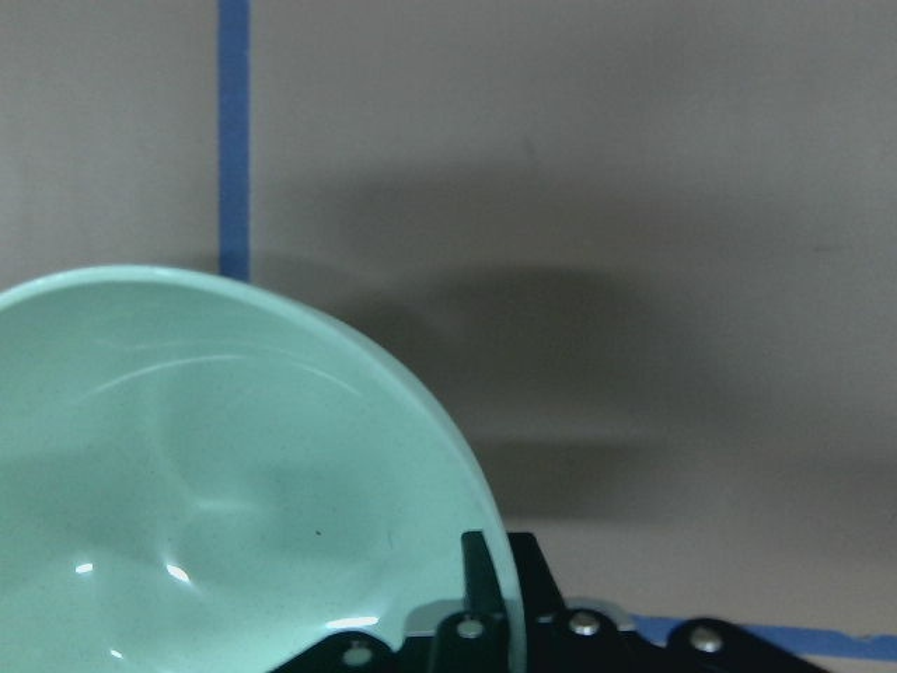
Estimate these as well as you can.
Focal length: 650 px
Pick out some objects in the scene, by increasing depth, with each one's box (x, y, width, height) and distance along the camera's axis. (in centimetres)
- blue tape: [217, 0, 34, 280], 19.4 cm
- blue tape: [634, 616, 263, 46], 21.2 cm

